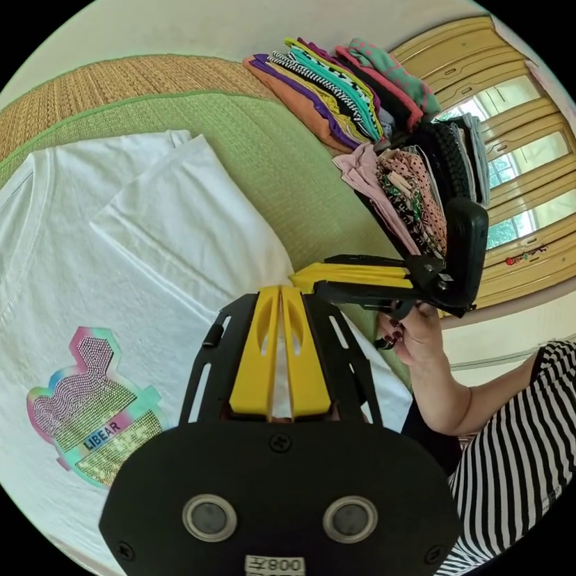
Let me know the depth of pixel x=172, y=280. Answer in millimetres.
Somewhere near 149 mm.
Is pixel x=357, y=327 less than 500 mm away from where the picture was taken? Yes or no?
Yes.
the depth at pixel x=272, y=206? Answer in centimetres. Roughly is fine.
Looks like 25 cm.
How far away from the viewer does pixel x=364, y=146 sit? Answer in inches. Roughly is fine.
Maybe 20 in.
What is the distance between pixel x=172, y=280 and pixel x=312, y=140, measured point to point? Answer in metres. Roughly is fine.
That's roughly 0.45 m.
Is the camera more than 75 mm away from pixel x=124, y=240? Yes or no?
Yes.
